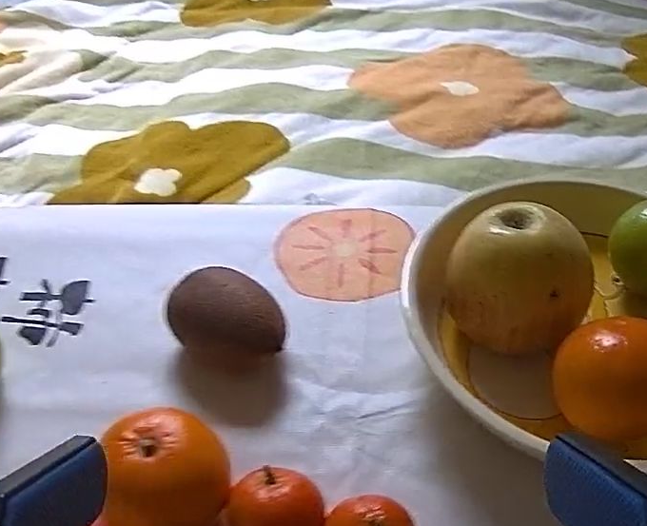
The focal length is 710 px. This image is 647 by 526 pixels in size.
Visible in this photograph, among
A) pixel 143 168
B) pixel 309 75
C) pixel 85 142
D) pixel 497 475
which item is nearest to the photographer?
pixel 497 475

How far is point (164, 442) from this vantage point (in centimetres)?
26.0

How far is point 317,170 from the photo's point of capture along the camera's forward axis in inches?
30.21

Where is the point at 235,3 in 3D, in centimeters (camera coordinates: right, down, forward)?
(-15.2, -45.1, 116.9)

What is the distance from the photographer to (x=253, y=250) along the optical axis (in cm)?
40.9

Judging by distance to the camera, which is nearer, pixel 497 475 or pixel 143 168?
pixel 497 475

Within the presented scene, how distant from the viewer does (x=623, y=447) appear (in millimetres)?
279

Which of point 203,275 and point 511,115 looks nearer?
point 203,275

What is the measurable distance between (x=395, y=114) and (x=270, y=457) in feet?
2.078

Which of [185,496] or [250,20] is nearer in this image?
[185,496]

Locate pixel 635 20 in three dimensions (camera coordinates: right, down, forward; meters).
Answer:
(0.549, -0.432, 1.118)

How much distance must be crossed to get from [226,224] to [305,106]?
19.29 inches

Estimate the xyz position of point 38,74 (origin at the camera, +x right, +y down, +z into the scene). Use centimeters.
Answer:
(-43.9, -29.3, 100.8)

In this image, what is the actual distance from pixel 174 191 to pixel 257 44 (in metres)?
0.376

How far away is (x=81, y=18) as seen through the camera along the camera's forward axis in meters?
1.158

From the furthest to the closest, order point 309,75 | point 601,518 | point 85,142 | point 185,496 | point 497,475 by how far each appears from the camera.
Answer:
1. point 309,75
2. point 85,142
3. point 497,475
4. point 185,496
5. point 601,518

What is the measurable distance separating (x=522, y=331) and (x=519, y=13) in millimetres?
934

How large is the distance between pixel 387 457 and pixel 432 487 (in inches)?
0.96

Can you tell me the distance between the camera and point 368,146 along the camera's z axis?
31.90 inches

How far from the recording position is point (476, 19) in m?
1.072

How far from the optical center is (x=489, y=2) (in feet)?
3.661

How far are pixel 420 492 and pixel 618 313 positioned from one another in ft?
0.493

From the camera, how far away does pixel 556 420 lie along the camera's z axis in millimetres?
303
